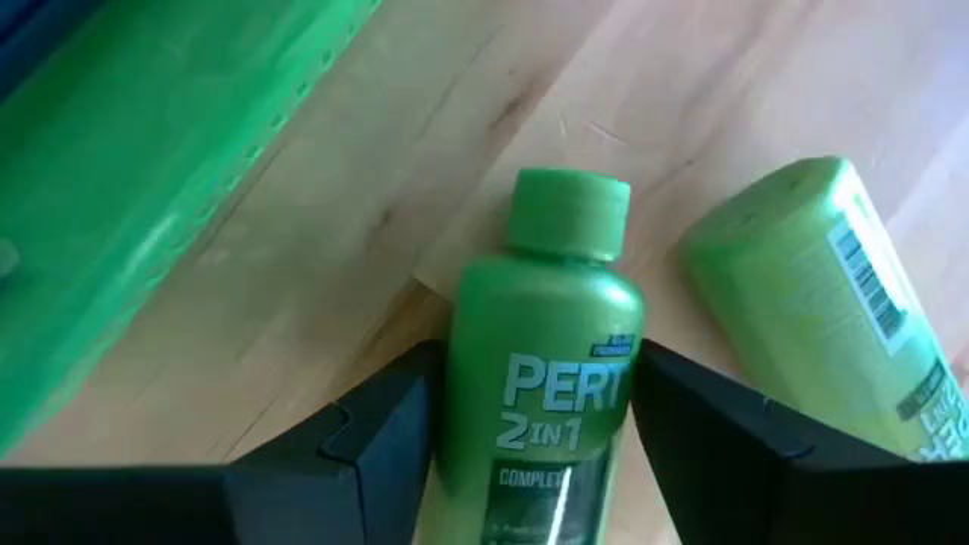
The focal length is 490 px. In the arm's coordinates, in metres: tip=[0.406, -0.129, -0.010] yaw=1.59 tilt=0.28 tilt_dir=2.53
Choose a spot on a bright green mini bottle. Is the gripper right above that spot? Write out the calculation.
Bright green mini bottle: at (553, 364)
Where the gripper would land: (541, 355)
Offset right in the image ≈ -0.005 m (measured in the arm's xy plane; from this camera angle, the point appears right of the landing spot)
Offset up in the image ≈ 0.006 m
Image right, in the arm's axes = (cos(yaw), sin(yaw)) = (cos(1.59), sin(1.59)) = (-0.019, 1.000)
Image up, in the arm's axes = (-sin(yaw), cos(yaw)) = (-1.000, -0.019)
Move = offset right × image right + offset up × image up = -0.005 × (-0.019, 1.000) + 0.006 × (-1.000, -0.019) = (-0.006, -0.005) m
New position = tip + move = (0.406, -0.129) + (-0.006, -0.005) = (0.400, -0.134) m
Distance to move = √((-0.006)² + (-0.005)²) = 0.008 m
Lined up (within 0.02 m)? 0.008 < 0.02, so yes
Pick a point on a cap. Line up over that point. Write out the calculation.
Cap: at (571, 212)
Where the gripper would land: (541, 355)
Offset right in the image ≈ 0.000 m
Offset up in the image ≈ 0.032 m
Image right, in the arm's axes = (cos(yaw), sin(yaw)) = (cos(1.59), sin(1.59)) = (-0.019, 1.000)
Image up, in the arm's axes = (-sin(yaw), cos(yaw)) = (-1.000, -0.019)
Move = offset right × image right + offset up × image up = 0.000 × (-0.019, 1.000) + 0.032 × (-1.000, -0.019) = (-0.032, -0.001) m
New position = tip + move = (0.406, -0.129) + (-0.032, -0.001) = (0.374, -0.130) m
Distance to move = √((-0.032)² + (-0.001)²) = 0.032 m
Lined up before moving (within 0.02 m)? 0.032 ≥ 0.02, so no
